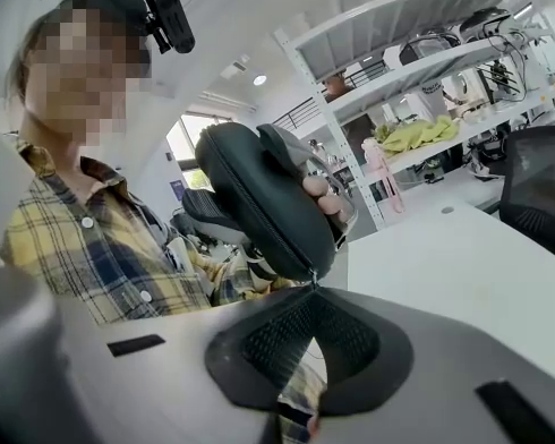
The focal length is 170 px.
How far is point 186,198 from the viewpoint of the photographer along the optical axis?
0.130 metres

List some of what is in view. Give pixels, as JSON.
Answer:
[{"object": "case", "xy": [258, 191]}]

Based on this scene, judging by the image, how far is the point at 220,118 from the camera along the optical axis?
543.6 cm

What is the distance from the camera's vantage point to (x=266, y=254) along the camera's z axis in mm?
123

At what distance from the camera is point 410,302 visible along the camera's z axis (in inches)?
9.01

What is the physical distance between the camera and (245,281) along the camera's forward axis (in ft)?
1.039
